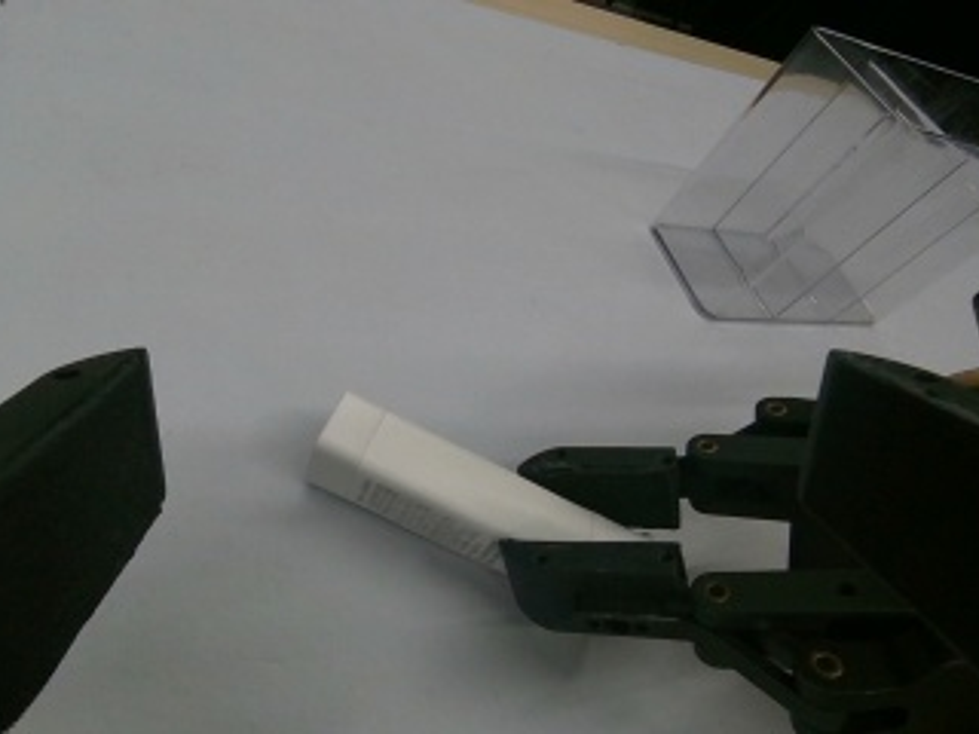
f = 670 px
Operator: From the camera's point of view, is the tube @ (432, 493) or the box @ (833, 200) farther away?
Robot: the box
